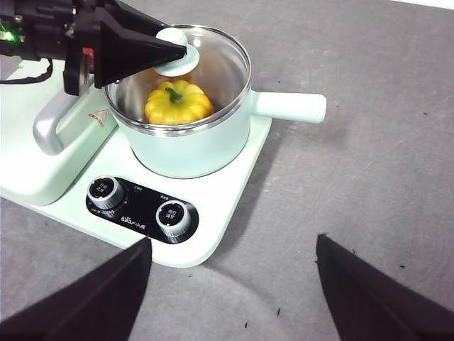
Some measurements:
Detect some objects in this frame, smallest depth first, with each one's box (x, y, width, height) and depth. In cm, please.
light green cooking pot: [104, 26, 222, 152]; 33.0 cm
yellow pumpkin: [145, 80, 69, 45]; 36.9 cm

